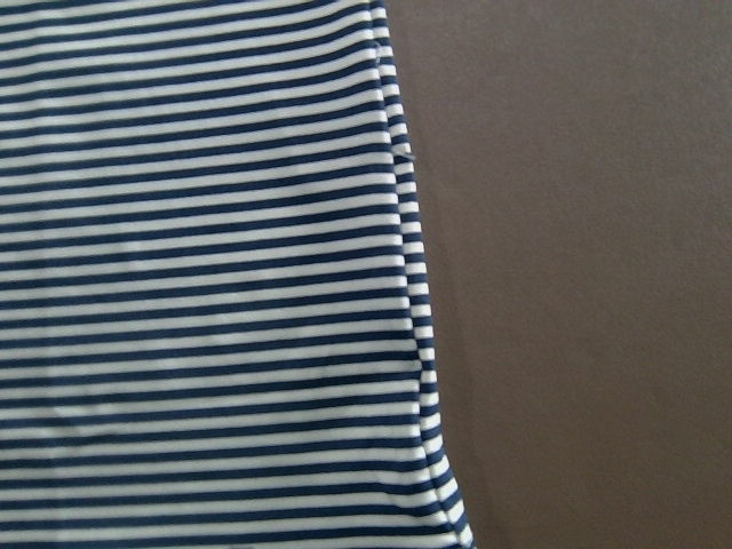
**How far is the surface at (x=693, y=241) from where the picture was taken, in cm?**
16.3 cm

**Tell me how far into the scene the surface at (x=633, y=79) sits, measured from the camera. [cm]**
16.9 cm

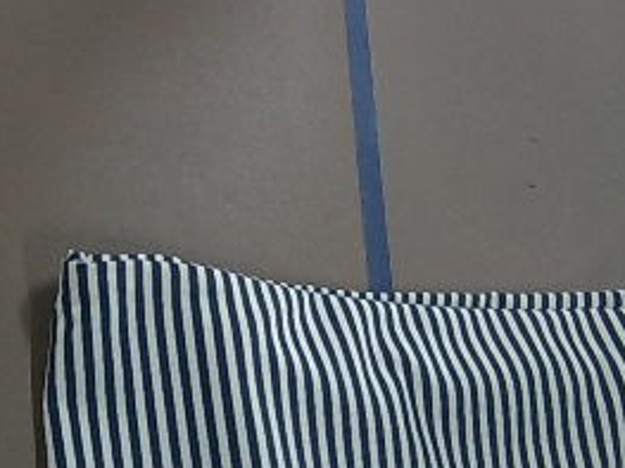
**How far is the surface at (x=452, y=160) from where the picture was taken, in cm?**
45.4 cm

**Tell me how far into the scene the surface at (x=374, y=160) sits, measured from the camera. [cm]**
43.7 cm

